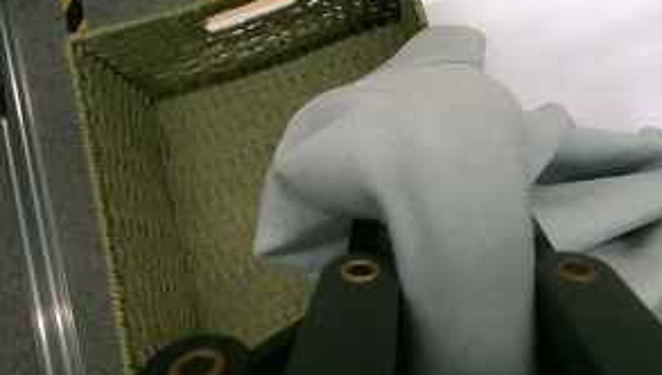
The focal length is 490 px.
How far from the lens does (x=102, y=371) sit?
115.2 centimetres

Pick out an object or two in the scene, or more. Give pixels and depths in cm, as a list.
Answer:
- basket (179,175): 46.7 cm

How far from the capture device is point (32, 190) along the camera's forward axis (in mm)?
1230

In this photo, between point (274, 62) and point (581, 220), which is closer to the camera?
point (581, 220)

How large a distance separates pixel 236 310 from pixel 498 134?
39.4 centimetres

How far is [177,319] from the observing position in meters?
0.41

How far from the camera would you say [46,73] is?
1.28m

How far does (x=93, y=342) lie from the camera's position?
116.3 cm

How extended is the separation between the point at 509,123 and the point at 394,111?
0.02m

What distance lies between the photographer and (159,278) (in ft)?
1.30

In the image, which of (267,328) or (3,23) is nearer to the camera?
(267,328)

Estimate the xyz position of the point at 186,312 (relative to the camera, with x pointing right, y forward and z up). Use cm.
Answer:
(-11.7, 42.5, -10.3)

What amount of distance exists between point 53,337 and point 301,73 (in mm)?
1022

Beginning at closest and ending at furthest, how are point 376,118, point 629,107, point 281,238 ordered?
point 376,118, point 281,238, point 629,107

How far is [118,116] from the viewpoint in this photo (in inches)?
16.17

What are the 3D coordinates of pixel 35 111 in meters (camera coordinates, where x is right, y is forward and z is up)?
(-0.714, 1.267, 0.186)

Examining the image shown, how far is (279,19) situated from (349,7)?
61 millimetres

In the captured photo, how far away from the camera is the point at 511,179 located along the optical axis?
77mm
